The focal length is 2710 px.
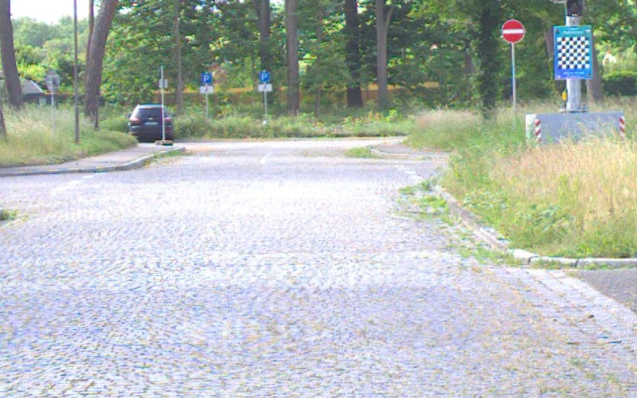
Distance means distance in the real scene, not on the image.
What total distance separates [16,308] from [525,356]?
4.90 m

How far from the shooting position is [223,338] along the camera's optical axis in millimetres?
16510

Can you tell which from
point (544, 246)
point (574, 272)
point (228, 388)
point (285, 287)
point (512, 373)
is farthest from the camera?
point (544, 246)

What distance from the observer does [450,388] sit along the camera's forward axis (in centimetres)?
1402

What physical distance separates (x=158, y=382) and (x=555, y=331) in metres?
4.17

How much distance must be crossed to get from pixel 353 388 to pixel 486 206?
69.9 feet

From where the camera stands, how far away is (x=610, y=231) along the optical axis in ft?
83.5

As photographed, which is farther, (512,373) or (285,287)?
(285,287)

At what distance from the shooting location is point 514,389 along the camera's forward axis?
13992mm

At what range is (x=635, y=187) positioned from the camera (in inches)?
1069

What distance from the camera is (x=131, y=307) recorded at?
19.2 metres

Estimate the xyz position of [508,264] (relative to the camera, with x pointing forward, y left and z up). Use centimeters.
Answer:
(2477, -173, -59)

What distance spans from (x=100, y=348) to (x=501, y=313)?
11.9 feet

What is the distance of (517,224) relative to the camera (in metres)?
29.9

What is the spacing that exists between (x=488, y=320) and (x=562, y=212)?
8460 mm

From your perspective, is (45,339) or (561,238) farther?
(561,238)

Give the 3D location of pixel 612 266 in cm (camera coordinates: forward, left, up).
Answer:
(2420, -261, -60)

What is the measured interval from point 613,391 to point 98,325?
466cm

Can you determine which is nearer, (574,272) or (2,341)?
(2,341)

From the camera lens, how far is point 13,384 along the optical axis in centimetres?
1425

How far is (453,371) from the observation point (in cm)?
1498

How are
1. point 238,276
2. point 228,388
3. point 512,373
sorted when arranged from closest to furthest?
point 228,388 → point 512,373 → point 238,276

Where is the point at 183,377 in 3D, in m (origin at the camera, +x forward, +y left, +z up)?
(14.51, 0.72, -0.94)
